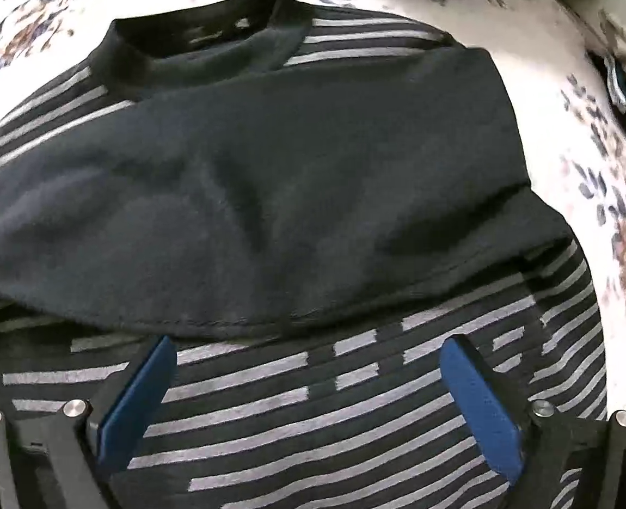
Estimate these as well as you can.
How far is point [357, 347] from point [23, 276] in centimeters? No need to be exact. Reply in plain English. Somewhere around 21 cm.
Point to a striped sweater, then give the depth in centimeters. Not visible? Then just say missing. [310, 417], 17 cm
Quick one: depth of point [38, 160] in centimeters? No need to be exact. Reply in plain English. The camera is 17 cm from point [38, 160].
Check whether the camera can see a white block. no
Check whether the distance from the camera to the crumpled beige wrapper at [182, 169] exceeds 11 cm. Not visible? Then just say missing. missing
